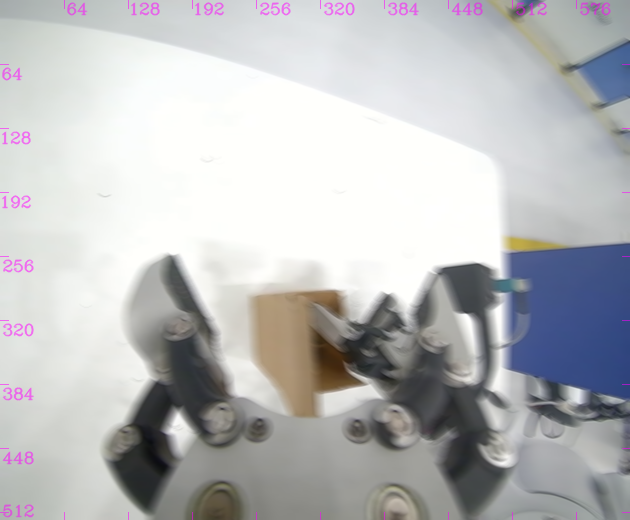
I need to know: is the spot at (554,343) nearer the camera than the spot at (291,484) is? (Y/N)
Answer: N
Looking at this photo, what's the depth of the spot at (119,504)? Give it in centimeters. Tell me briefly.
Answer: Maybe 21.7 centimetres.
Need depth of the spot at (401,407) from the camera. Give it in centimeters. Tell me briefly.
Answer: Roughly 6.2 centimetres.
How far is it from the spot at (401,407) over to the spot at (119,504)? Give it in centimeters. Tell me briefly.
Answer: Approximately 34.4 centimetres.
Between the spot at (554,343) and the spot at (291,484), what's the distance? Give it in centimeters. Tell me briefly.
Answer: Roughly 153.9 centimetres in a straight line.
